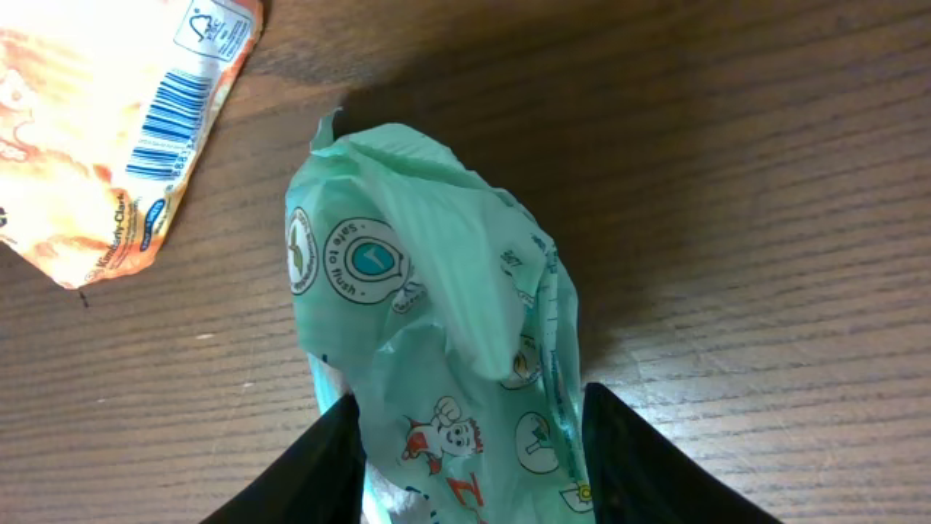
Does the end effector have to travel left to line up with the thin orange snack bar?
yes

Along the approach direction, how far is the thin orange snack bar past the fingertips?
0.018 m

